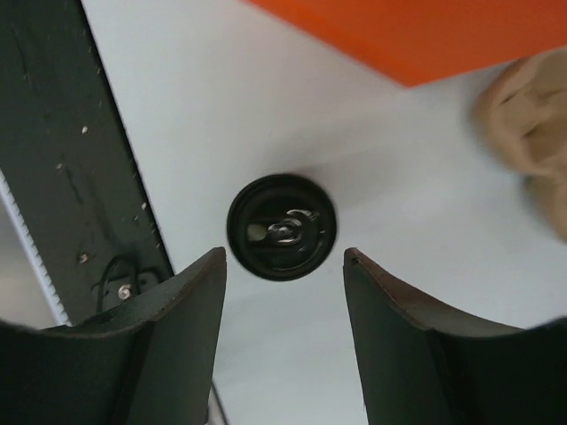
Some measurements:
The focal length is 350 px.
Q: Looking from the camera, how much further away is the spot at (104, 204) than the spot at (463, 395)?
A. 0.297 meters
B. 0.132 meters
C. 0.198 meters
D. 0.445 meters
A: A.
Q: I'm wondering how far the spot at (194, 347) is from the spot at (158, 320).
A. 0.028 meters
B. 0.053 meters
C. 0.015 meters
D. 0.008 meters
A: A.
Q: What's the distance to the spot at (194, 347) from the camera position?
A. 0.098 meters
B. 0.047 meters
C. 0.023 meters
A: A.
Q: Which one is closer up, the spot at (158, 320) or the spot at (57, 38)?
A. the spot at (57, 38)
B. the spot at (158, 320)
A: B.
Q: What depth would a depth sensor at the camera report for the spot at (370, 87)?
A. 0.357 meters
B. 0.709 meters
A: A.
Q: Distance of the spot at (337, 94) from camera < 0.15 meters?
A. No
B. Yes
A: A.
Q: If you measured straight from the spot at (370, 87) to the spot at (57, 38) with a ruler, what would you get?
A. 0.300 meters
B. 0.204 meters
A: A.
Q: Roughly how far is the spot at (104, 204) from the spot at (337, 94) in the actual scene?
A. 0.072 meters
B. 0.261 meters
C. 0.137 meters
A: B.
